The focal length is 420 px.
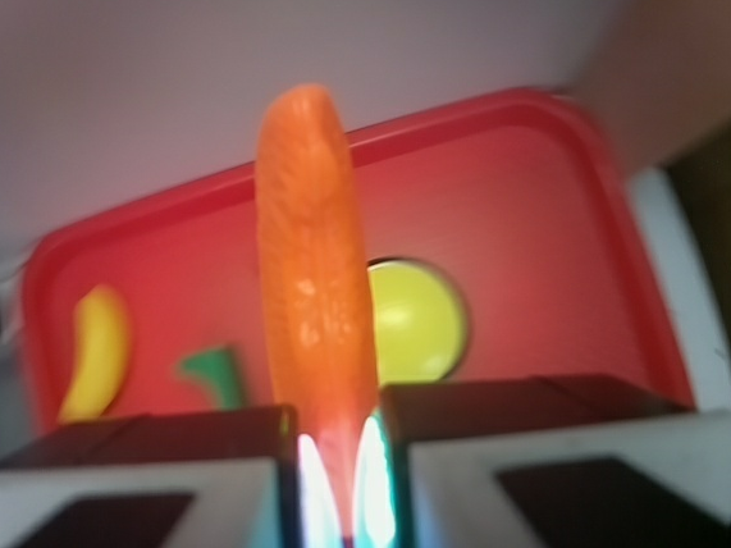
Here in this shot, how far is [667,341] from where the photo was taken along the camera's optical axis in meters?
0.250

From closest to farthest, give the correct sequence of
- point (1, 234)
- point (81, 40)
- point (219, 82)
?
point (81, 40)
point (219, 82)
point (1, 234)

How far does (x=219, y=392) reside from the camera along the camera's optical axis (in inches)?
9.97

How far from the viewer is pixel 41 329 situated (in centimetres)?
27.6

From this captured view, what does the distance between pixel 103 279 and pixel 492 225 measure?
27.0cm

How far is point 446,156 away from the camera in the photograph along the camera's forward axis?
28.8 cm

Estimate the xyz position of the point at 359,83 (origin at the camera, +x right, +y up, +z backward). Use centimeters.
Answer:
(-0.3, 10.6, -23.7)

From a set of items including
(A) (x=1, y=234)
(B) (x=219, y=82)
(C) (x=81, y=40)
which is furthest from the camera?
(A) (x=1, y=234)

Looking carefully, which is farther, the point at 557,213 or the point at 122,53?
the point at 557,213

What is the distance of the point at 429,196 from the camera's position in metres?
0.285

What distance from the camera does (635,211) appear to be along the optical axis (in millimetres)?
258

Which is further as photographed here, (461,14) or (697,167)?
(697,167)

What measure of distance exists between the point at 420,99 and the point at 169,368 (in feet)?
0.787

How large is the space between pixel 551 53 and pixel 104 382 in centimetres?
34.8

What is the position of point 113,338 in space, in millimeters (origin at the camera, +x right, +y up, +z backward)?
(-168, -43, -267)

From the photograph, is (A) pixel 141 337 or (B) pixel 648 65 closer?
(B) pixel 648 65

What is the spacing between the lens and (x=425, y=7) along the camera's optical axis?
0.199m

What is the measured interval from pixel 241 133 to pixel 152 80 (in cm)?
6.3

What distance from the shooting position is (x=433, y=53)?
0.231 m

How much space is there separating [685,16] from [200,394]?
1.118 ft

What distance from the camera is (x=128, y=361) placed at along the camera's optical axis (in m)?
0.277

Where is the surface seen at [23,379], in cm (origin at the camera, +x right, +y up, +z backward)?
(-25.4, -7.8, -28.5)

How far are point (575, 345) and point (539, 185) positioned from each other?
106mm
